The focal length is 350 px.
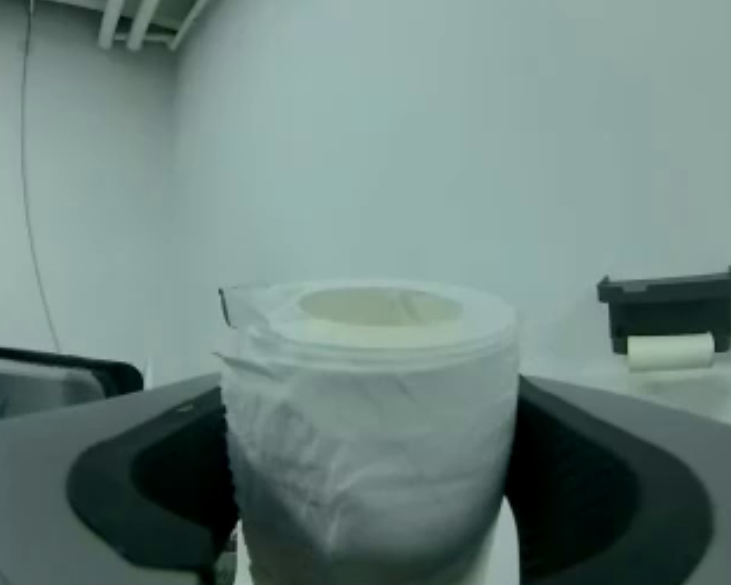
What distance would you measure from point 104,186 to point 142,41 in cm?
95.5

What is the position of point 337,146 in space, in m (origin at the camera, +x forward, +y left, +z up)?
(0.838, 0.075, 0.363)

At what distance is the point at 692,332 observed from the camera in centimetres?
38.7

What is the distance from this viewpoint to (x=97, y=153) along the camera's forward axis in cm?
169.8

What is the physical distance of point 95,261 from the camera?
1.728 metres

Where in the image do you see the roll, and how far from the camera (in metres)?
[370, 464], 0.071 metres

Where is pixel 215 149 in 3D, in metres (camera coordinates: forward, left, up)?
(1.422, 0.680, 0.607)

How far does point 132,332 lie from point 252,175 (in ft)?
4.271

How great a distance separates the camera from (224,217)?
1.382m

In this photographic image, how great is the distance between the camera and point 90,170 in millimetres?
1682

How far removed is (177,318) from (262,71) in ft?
4.972

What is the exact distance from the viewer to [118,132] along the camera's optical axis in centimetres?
176.7

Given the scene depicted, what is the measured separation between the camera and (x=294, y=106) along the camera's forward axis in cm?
95.5

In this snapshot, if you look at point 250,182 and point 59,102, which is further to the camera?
point 59,102

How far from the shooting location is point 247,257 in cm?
125.4

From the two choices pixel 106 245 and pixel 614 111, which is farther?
pixel 106 245

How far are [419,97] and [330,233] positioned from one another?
411 millimetres

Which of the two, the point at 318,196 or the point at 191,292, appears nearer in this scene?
the point at 318,196
